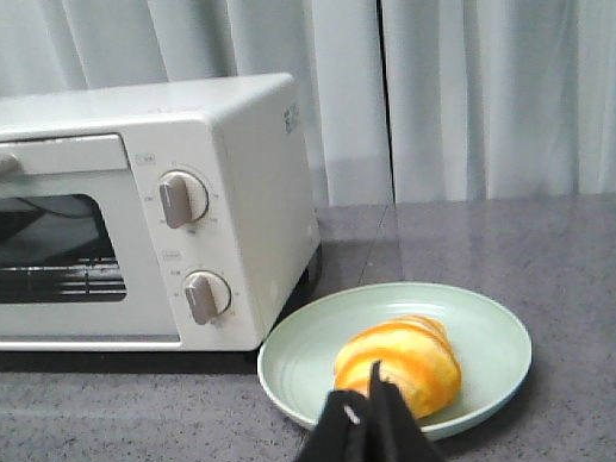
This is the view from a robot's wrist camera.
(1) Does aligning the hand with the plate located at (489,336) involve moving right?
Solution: yes
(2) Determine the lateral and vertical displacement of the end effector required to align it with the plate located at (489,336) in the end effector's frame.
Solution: 9.9 cm to the right; 13.4 cm down
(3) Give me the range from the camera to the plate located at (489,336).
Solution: 45.2 cm
